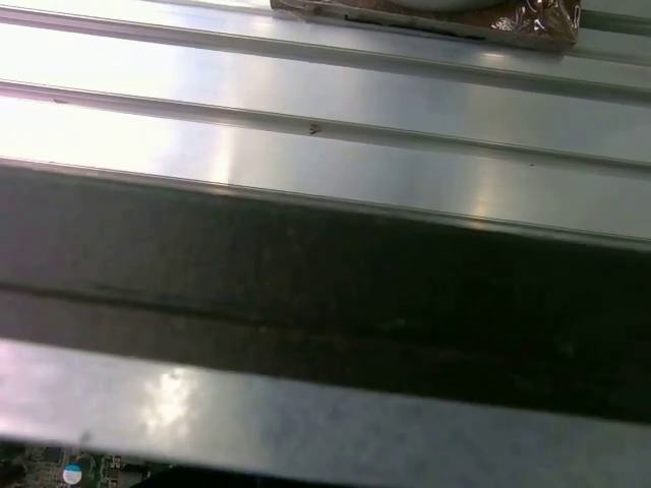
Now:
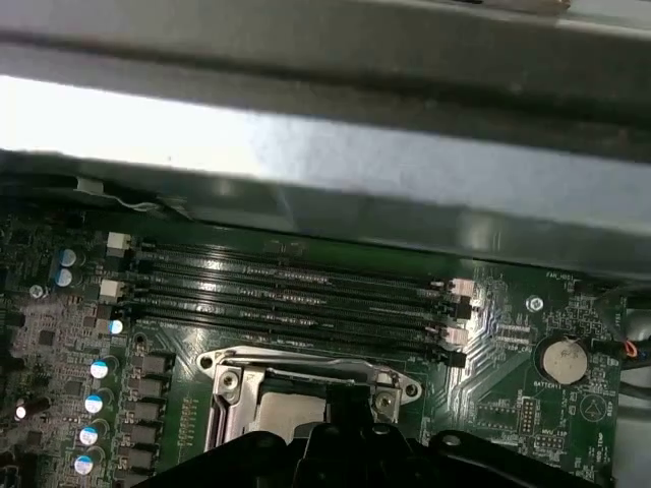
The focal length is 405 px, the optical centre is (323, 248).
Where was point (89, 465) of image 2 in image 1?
out of view
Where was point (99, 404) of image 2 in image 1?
[78, 481]
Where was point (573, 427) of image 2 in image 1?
out of view
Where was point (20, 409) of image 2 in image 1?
out of view
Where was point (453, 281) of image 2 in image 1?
hidden
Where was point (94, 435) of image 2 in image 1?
out of view
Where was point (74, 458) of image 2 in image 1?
out of view
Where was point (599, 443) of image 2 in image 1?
out of view
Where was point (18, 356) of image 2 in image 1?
out of view
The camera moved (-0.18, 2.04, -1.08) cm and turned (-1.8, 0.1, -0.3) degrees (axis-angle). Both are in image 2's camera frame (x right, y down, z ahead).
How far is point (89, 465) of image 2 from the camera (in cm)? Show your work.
In image 1: out of view, so can't triangulate
Depth by eye ≈ 17.2 cm
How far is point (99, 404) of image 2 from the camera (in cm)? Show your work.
In image 1: (78, 481)
Lens distortion: small
Without the rotation = (78, 481) rotated by (1.8, -0.1, 0.3) degrees = (80, 463)
Disparity in y = 463 - 404 = 59 px
Pixels from centre = 463 - 248 = 215 px
Depth = (focal length * move down - pixels from centre * move ahead) / disparity = (405 * 2.04 - 215 * (-1.08)) / 59 = (826.2 - (-232.2)) / 59 = 1058.4 / 59 = 17.9 cm
